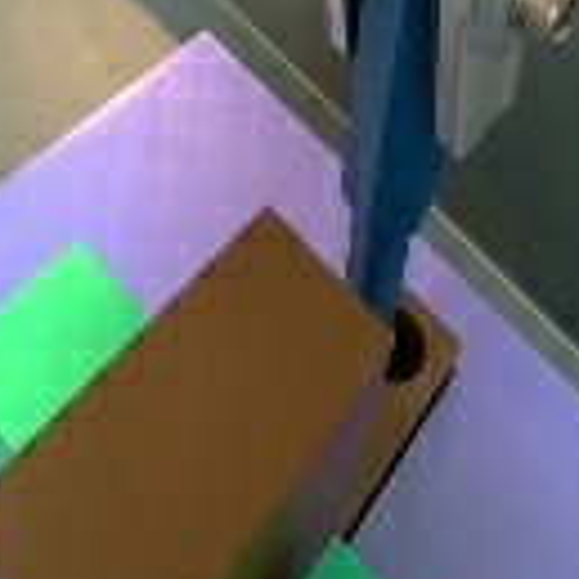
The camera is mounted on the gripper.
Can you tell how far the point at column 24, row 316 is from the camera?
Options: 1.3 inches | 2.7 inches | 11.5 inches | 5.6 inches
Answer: 5.6 inches
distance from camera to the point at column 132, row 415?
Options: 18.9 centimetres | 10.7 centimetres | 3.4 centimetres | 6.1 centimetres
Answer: 10.7 centimetres
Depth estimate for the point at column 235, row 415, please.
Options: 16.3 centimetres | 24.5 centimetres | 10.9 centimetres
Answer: 10.9 centimetres
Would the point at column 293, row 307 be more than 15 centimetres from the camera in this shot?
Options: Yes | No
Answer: No
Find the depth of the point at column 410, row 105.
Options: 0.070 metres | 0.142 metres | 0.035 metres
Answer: 0.142 metres
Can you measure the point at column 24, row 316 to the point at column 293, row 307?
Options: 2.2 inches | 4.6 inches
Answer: 2.2 inches
